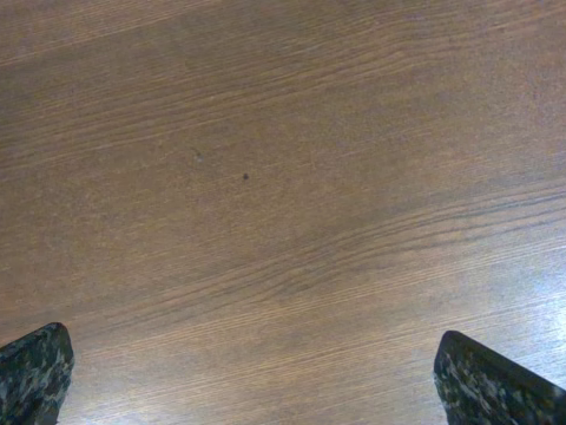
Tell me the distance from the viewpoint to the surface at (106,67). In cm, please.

The surface at (106,67) is at a depth of 34.9 cm.

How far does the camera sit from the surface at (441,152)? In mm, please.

From the lens, the surface at (441,152) is about 353 mm away.

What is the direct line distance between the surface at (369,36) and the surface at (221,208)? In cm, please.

The surface at (221,208) lies at a distance from the surface at (369,36) of about 20.7 cm.

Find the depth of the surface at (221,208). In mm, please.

The surface at (221,208) lies at roughly 350 mm from the camera.

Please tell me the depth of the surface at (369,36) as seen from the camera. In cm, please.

Along the camera's viewing axis, the surface at (369,36) is 35.3 cm out.

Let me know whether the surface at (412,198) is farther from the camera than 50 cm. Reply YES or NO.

NO.

